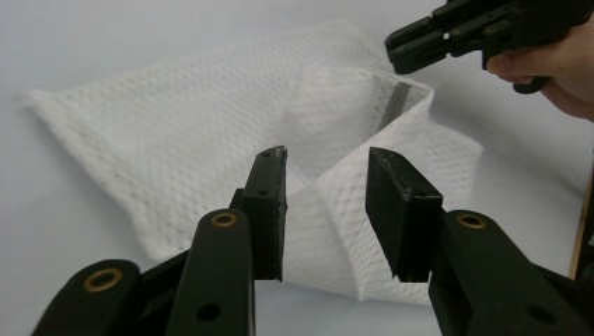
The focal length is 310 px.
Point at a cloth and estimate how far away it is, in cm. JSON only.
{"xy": [166, 128], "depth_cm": 19.3}
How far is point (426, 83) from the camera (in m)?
0.324
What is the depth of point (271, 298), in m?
0.172
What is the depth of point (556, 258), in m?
0.285
